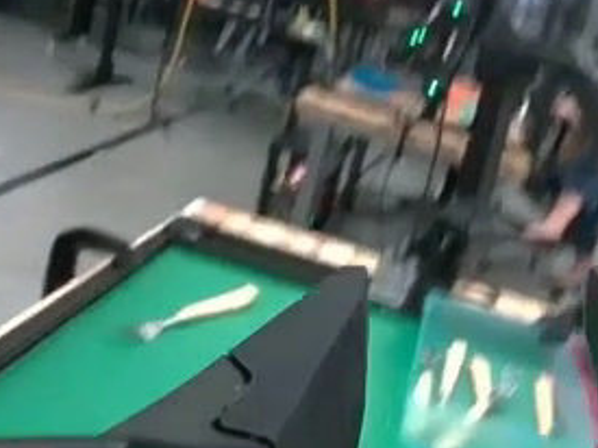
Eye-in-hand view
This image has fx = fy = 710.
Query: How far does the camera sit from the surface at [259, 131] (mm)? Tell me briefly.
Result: The depth is 4692 millimeters.
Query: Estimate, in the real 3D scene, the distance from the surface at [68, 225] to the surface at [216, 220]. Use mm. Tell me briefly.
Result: Roughly 1950 millimeters in a straight line.
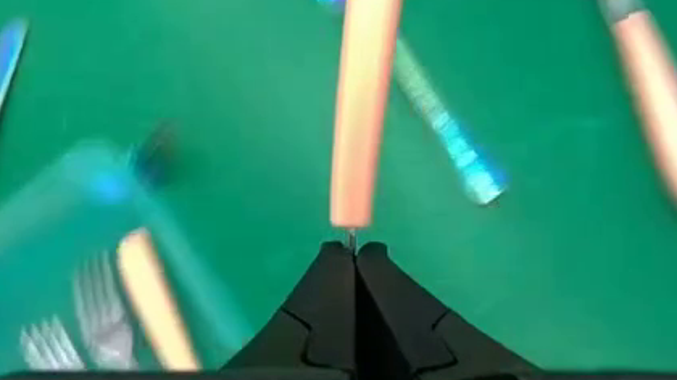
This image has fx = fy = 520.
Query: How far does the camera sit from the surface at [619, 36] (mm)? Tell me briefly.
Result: The depth is 292 millimeters.
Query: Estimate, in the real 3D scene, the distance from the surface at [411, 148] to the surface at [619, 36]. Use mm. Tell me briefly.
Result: Roughly 126 millimeters in a straight line.
